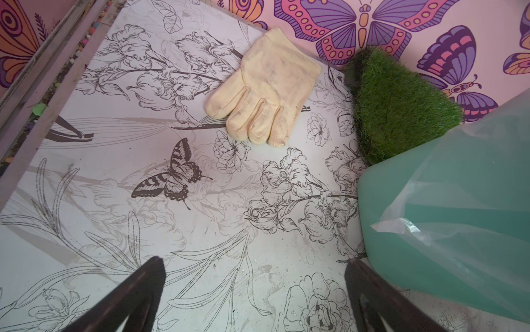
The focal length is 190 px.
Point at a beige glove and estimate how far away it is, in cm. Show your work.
Location: (264, 93)
Opposite edges: (239, 69), (297, 116)
Size in the image = √((297 - 239)² + (116 - 69)²) = 75 px
Real size ≈ 12.5 cm
Distance = focal length · real size / size in the image = 190 · 12.5 / 75 = 31.7 cm
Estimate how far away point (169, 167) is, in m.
0.238
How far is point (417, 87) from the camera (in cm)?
43.1
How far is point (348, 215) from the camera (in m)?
0.317
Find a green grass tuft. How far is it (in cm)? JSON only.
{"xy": [405, 113], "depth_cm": 41.2}
